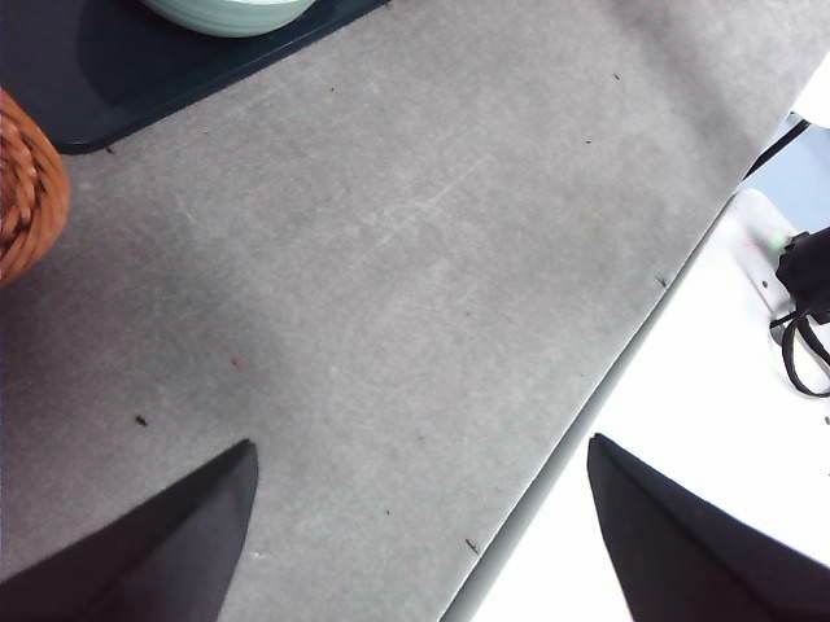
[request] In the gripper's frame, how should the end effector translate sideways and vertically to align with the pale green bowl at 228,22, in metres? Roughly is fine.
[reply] You'd move 0.09 m left and 0.10 m up.
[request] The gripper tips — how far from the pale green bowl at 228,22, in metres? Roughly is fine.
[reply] About 0.23 m straight-line.
